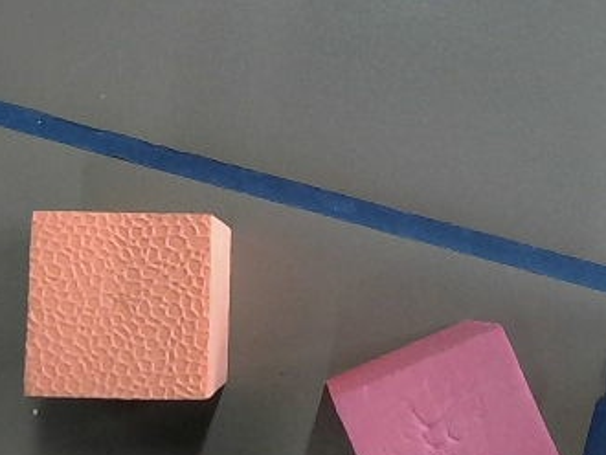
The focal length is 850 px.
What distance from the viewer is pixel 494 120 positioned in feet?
1.104

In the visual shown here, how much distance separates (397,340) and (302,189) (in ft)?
0.229

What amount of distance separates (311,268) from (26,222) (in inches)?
4.49

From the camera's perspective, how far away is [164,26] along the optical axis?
0.339 m

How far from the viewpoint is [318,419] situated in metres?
0.328

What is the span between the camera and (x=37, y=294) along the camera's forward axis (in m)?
0.273

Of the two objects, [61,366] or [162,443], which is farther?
[162,443]

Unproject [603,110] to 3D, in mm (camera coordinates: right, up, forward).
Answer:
(118, 46, 337)

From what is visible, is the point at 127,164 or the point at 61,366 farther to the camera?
the point at 127,164

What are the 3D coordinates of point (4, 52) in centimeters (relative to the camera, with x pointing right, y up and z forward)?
(-12.0, 7.0, 33.9)

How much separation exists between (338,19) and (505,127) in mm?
79

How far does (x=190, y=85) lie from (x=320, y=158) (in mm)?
60

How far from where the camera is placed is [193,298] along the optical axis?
0.273 metres

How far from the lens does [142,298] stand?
10.74 inches

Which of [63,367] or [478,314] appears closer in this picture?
[63,367]

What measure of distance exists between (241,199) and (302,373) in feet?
0.237

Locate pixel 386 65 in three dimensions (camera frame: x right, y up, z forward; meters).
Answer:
(0.033, 0.064, 0.338)

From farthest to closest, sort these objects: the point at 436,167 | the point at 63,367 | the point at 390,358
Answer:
the point at 436,167
the point at 390,358
the point at 63,367

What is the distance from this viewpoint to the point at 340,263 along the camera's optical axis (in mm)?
332

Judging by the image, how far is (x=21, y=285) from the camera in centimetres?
33.2

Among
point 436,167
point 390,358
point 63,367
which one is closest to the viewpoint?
point 63,367

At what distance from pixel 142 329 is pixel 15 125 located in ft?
0.381

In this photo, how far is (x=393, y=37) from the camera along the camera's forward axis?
33.9 centimetres
